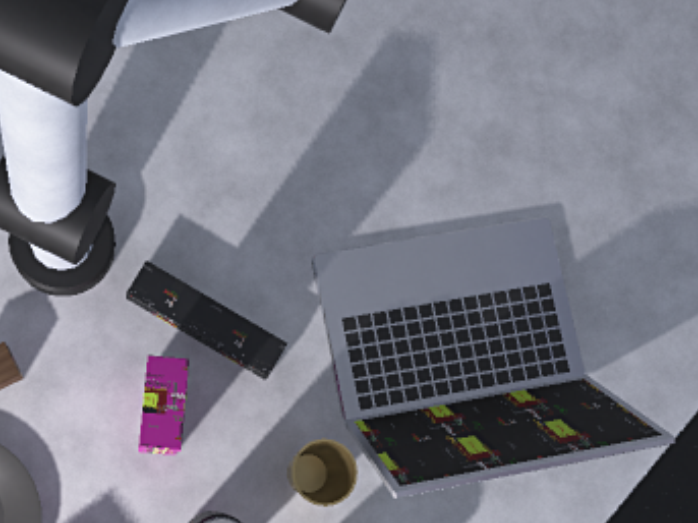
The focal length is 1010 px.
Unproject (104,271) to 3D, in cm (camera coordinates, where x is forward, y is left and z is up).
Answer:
(114.4, 28.1, -1.1)

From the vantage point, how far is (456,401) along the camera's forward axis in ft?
3.96

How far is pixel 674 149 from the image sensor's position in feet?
4.45

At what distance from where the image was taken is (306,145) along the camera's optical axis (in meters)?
1.26

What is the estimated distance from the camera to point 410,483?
40.19 inches

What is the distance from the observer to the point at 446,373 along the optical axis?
1.22 metres

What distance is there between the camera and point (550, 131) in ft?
4.35

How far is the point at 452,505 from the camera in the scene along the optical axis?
119.7 centimetres

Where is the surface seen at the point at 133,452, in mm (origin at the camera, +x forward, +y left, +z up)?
(1134, 247, -220)

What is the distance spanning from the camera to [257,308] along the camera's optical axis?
1.20 metres

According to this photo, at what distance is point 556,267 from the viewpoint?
1275 millimetres
